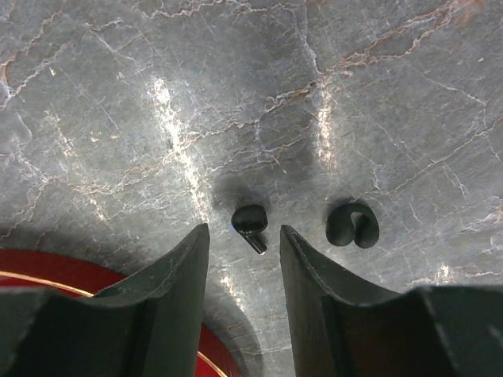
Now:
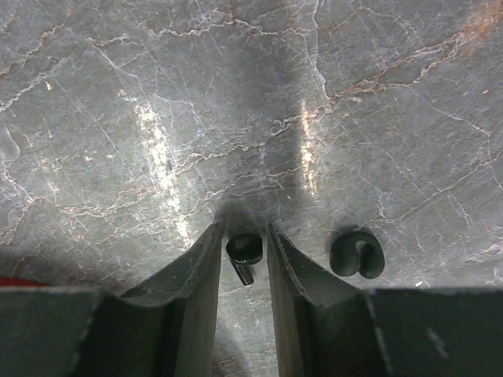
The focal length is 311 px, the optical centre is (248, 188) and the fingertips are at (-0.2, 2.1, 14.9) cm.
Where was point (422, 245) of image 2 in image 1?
[417, 216]
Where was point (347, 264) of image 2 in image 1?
[342, 234]
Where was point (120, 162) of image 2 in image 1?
[124, 142]
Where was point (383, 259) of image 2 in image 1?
[378, 230]
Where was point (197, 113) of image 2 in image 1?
[193, 92]
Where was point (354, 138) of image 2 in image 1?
[346, 112]
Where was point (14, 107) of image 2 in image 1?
[23, 93]
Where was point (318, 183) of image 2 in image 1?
[313, 157]
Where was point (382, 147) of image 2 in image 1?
[375, 120]
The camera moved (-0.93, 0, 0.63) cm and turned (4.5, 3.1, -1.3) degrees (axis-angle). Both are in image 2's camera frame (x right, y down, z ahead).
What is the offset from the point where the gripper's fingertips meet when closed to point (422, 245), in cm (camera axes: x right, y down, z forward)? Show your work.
In image 1: (417, 216)
Lens distortion: small
Corrected for the turn = (417, 216) rotated by (-4.5, -3.1, 1.3) degrees = (397, 243)
Parallax in x = 397 − 422 = -25 px
Pixels from centre = 397 − 248 = 149 px
Depth = (focal length × move right − pixels from centre × move ahead) ÷ parallax = (311 × (-0.93) − 149 × 0.63) ÷ (-25) = (-289.23 − 93.87) ÷ (-25) = -383.1 ÷ (-25) = 15.3 cm
Right of the camera = (x − centre x) × depth ÷ focal length = (422 − 248) × 15.3 ÷ 311 = 8.6 cm
Down from the camera = (y − centre y) × depth ÷ focal length = (245 − 188) × 15.3 ÷ 311 = 2.8 cm
Offset = (right, down, depth) − fingertips = (8.6, 2.8, 15.3) − (-0.2, 2.1, 14.9) = (8.8, 0.7, 0.4) cm
Between the fingers? no
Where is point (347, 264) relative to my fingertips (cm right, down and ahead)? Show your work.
In image 1: (342, 234)
Lens distortion: small
Corrected for the turn = (342, 234) rotated by (-4.5, -3.1, 1.3) degrees = (324, 260)
Parallax in x = 324 − 347 = -23 px
Pixels from centre = 324 − 248 = 76 px
Depth = (focal length × move right − pixels from centre × move ahead) ÷ parallax = (311 × (-0.93) − 76 × 0.63) ÷ (-23) = (-289.23 − 47.88) ÷ (-23) = -337.11 ÷ (-23) = 14.7 cm
Right of the camera = (x − centre x) × depth ÷ focal length = (347 − 248) × 14.7 ÷ 311 = 4.7 cm
Down from the camera = (y − centre y) × depth ÷ focal length = (264 − 188) × 14.7 ÷ 311 = 3.6 cm
Offset = (right, down, depth) − fingertips = (4.7, 3.6, 14.7) − (-0.2, 2.1, 14.9) = (4.9, 1.5, -0.2) cm
Between the fingers? maybe
